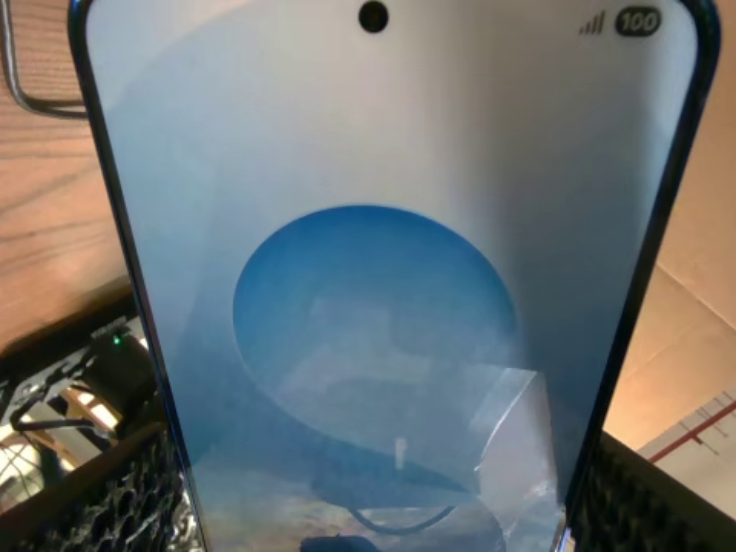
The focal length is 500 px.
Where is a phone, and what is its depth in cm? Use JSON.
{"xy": [394, 163], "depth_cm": 6.9}
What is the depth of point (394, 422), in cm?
9.1
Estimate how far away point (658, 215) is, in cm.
6.8
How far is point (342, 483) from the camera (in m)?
0.097
